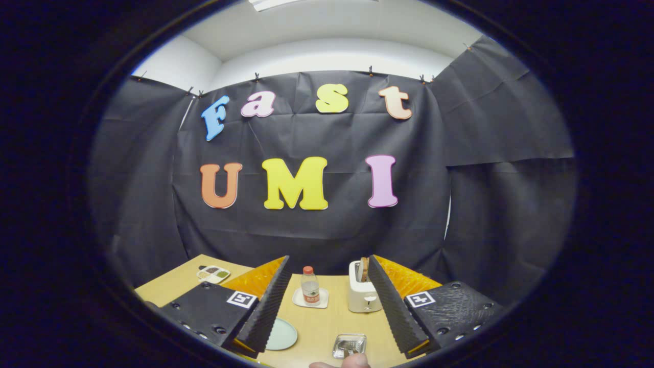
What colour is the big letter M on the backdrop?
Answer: The letter M is yellow.
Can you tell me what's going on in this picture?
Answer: A fisheye view shows a two-fingered gripper over a wooden table with a bottle, a toaster and a few other items, in front of a black curtain with colourful letters.
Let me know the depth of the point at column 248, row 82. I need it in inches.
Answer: 34 in
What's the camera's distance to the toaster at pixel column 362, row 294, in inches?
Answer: 15 in
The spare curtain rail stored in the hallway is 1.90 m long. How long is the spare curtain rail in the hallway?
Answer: 1.90 m
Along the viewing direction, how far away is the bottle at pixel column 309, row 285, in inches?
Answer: 17 in
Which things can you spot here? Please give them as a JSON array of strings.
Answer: ["bottle", "toaster", "table", "gripper fingers", "black curtain", "decorative letters", "square markers"]
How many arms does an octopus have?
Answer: An octopus has eight arms.
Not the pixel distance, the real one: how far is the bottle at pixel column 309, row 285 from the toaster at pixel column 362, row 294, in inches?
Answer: 7 in
